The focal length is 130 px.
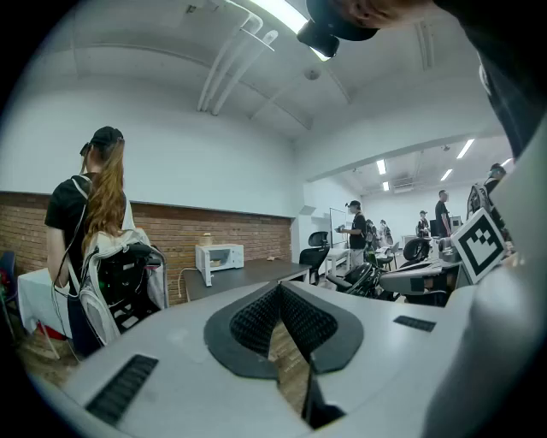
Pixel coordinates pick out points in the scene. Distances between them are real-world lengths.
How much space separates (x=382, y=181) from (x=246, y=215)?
16.752 feet

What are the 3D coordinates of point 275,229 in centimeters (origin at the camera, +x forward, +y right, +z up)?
(207.5, 0.1, -16.6)

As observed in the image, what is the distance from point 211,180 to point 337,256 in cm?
200.9

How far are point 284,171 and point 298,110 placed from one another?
1.133m

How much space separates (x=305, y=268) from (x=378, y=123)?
7.092 feet

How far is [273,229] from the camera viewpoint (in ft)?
6.711

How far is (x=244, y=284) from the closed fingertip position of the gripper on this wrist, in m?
0.898

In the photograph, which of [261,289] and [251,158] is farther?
[251,158]

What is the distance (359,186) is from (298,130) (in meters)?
3.653

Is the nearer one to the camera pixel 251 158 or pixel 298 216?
pixel 251 158

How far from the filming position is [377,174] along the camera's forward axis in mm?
3480

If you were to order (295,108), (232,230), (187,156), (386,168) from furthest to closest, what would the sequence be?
(386,168), (295,108), (232,230), (187,156)

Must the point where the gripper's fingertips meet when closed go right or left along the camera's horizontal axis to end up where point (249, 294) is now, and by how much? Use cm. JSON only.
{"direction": "left", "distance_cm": 2.6}

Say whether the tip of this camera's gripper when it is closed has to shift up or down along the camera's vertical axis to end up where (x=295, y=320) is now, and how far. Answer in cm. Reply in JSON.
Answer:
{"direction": "down", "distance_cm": 2.2}

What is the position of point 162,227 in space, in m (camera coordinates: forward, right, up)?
(1.076, -1.156, -0.087)

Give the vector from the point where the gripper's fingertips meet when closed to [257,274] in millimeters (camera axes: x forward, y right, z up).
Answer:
(1014, -172, -448)

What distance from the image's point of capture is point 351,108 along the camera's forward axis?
1511 mm

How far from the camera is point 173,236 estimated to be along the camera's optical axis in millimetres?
1138

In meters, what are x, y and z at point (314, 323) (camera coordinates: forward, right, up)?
(0.065, 0.024, -0.064)

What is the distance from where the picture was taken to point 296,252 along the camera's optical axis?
2.172 metres

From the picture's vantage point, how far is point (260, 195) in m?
1.780

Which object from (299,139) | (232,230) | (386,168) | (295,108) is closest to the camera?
(232,230)

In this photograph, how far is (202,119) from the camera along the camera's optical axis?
1.267 meters

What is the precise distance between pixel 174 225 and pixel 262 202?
3.713ft

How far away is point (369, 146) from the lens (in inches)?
55.19

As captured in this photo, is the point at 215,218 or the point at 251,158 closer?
the point at 215,218

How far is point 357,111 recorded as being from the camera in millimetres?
1452
